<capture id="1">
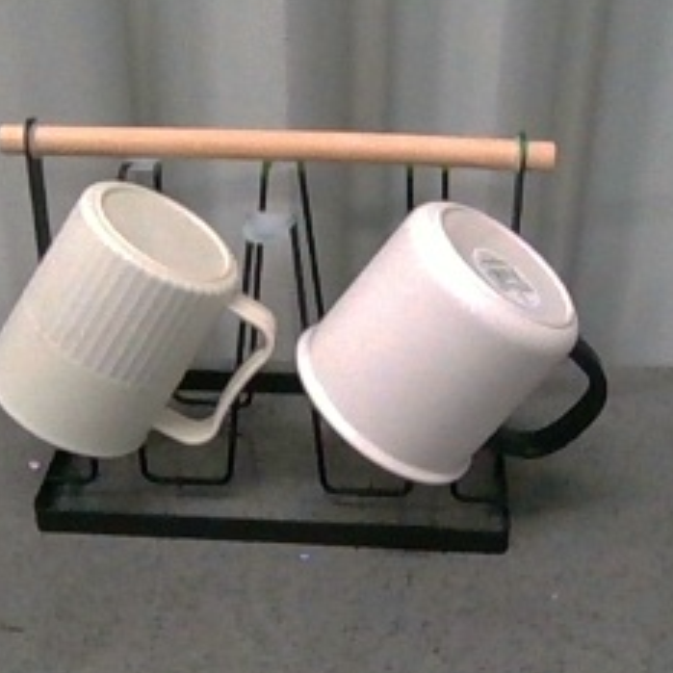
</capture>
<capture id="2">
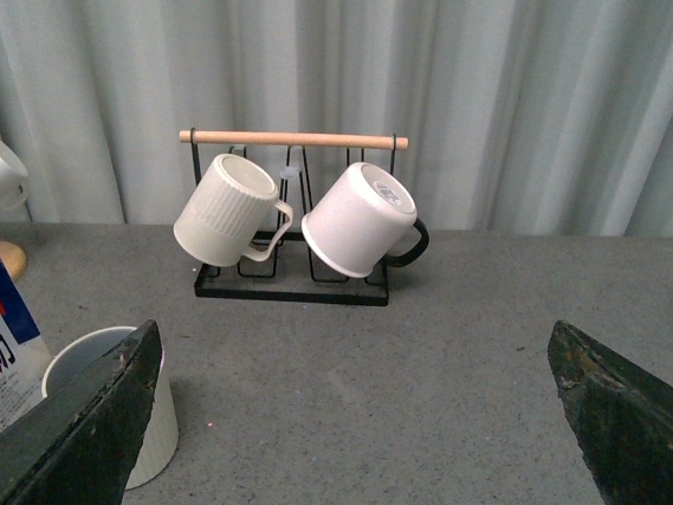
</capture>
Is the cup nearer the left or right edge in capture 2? left
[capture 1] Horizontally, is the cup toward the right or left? right
